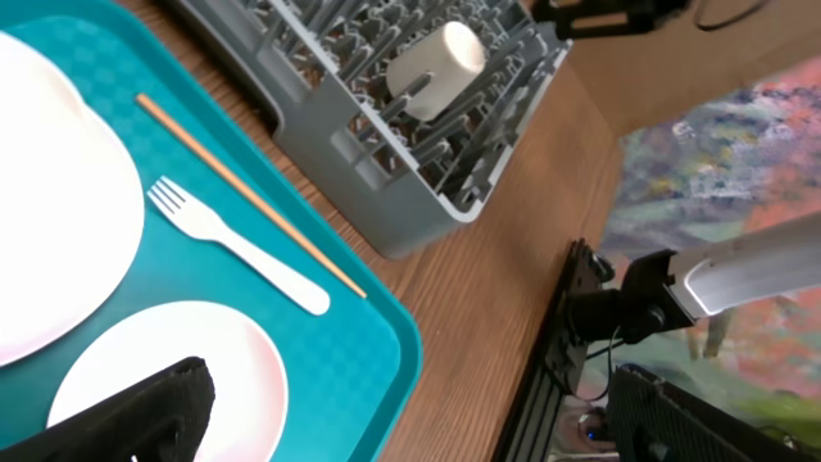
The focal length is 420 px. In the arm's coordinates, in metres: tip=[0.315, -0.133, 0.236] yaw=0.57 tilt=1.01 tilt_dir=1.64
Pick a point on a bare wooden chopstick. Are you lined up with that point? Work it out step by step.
Bare wooden chopstick: at (144, 100)
Where the gripper would land if it went straight down: (180, 388)
Gap right in the picture ≈ -0.065 m
Gap up in the picture ≈ 0.199 m
Picture right, in the arm's axes = (cos(yaw), sin(yaw)) = (cos(0.57), sin(0.57)) = (0.842, 0.540)
Picture up, in the arm's axes = (-sin(yaw), cos(yaw)) = (-0.540, 0.842)
Move = gap right × picture right + gap up × picture up = -0.065 × (0.842, 0.540) + 0.199 × (-0.540, 0.842) = (-0.162, 0.132) m
Target = tip + move = (0.315, -0.133) + (-0.162, 0.132) = (0.153, -0.001) m
Distance to move = √((-0.162)² + 0.132²) = 0.209 m
Lined up (within 0.02 m)? 0.209 ≥ 0.02, so no
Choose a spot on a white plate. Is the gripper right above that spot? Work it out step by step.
White plate: at (181, 329)
Where the gripper would land if it went straight down: (180, 388)
Gap right in the picture ≈ -0.013 m
Gap up in the picture ≈ 0.033 m
Picture right, in the arm's axes = (cos(yaw), sin(yaw)) = (cos(0.57), sin(0.57)) = (0.842, 0.540)
Picture up, in the arm's axes = (-sin(yaw), cos(yaw)) = (-0.540, 0.842)
Move = gap right × picture right + gap up × picture up = -0.013 × (0.842, 0.540) + 0.033 × (-0.540, 0.842) = (-0.029, 0.021) m
Target = tip + move = (0.315, -0.133) + (-0.029, 0.021) = (0.286, -0.112) m
Distance to move = √((-0.029)² + 0.021²) = 0.036 m
Lined up (within 0.02 m)? 0.036 ≥ 0.02, so no
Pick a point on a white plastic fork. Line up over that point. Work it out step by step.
White plastic fork: at (186, 212)
Where the gripper would land if it went straight down: (180, 388)
Gap right in the picture ≈ -0.020 m
Gap up in the picture ≈ 0.120 m
Picture right, in the arm's axes = (cos(yaw), sin(yaw)) = (cos(0.57), sin(0.57)) = (0.842, 0.540)
Picture up, in the arm's axes = (-sin(yaw), cos(yaw)) = (-0.540, 0.842)
Move = gap right × picture right + gap up × picture up = -0.020 × (0.842, 0.540) + 0.120 × (-0.540, 0.842) = (-0.082, 0.090) m
Target = tip + move = (0.315, -0.133) + (-0.082, 0.090) = (0.233, -0.043) m
Distance to move = √((-0.082)² + 0.090²) = 0.122 m
Lined up before the move (within 0.02 m)? 0.122 ≥ 0.02, so no
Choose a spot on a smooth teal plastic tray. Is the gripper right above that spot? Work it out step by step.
Smooth teal plastic tray: at (352, 348)
Where the gripper would land if it went straight down: (180, 388)
Gap right in the picture ≈ 0.131 m
Gap up in the picture ≈ 0.037 m
Picture right, in the arm's axes = (cos(yaw), sin(yaw)) = (cos(0.57), sin(0.57)) = (0.842, 0.540)
Picture up, in the arm's axes = (-sin(yaw), cos(yaw)) = (-0.540, 0.842)
Move = gap right × picture right + gap up × picture up = 0.131 × (0.842, 0.540) + 0.037 × (-0.540, 0.842) = (0.090, 0.102) m
Target = tip + move = (0.315, -0.133) + (0.090, 0.102) = (0.405, -0.031) m
Distance to move = √(0.090² + 0.102²) = 0.136 m
Lined up (within 0.02 m)? 0.136 ≥ 0.02, so no
